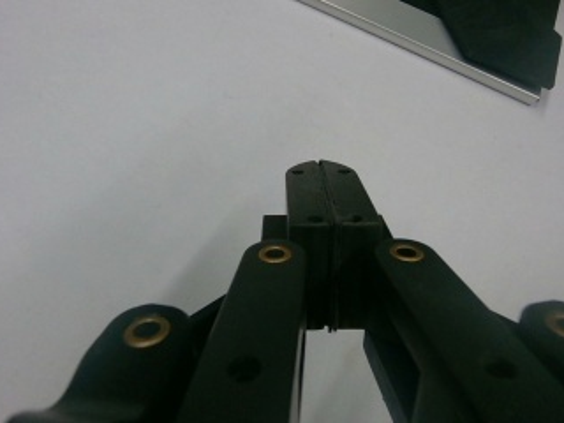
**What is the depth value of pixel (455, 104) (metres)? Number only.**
0.195

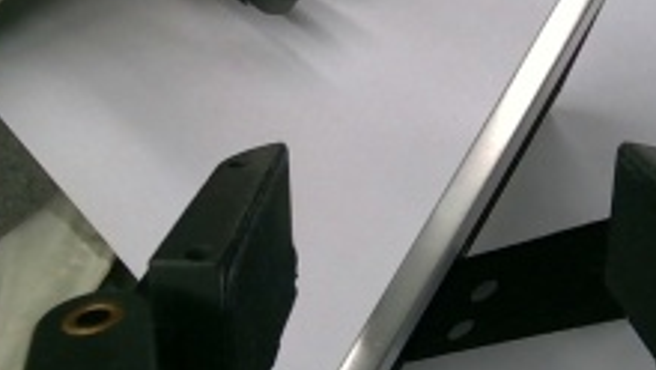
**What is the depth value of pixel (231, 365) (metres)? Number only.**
0.073

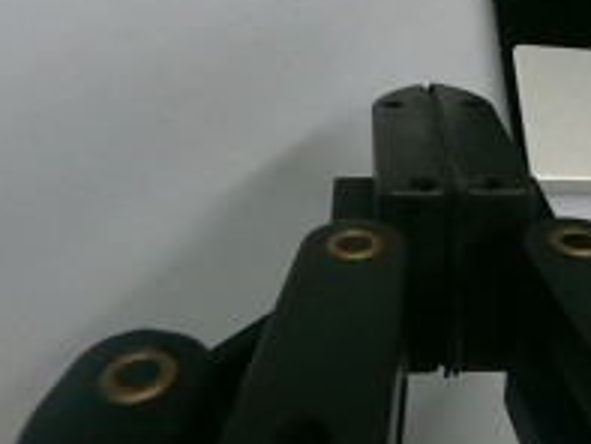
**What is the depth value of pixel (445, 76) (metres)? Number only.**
0.125

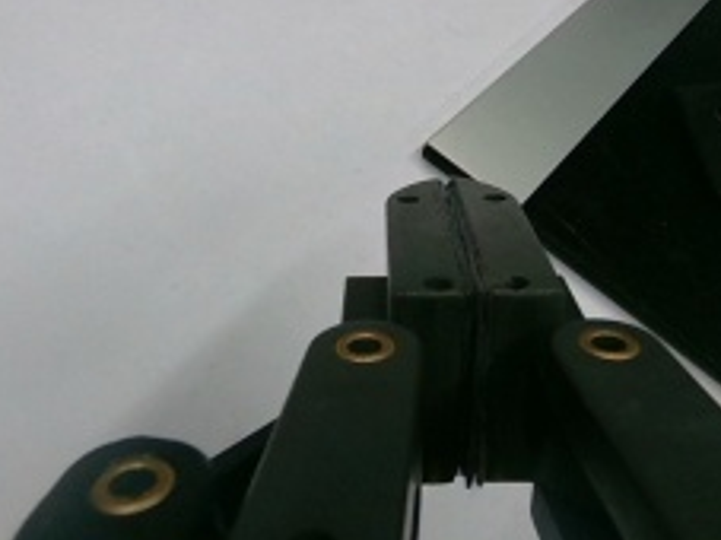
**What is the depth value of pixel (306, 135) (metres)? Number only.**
0.177

